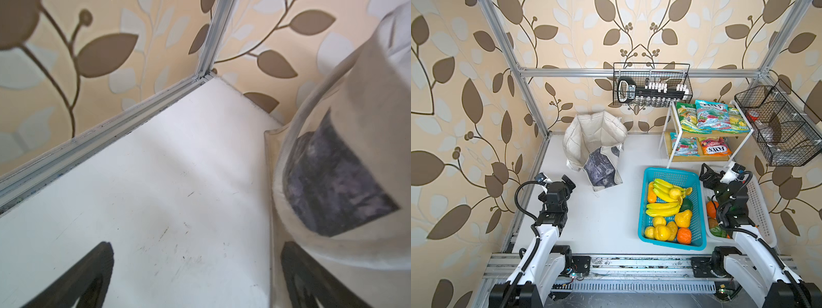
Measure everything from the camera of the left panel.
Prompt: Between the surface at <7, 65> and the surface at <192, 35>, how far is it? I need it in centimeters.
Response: approximately 35.2 centimeters

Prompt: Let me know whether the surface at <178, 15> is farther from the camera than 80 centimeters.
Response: nope

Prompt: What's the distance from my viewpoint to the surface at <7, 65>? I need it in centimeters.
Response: approximately 16.8 centimeters

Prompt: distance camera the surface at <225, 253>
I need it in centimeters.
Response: approximately 24.2 centimeters

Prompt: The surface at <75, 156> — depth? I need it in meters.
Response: approximately 0.262 meters

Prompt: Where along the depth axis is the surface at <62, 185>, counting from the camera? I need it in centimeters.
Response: approximately 21.3 centimeters

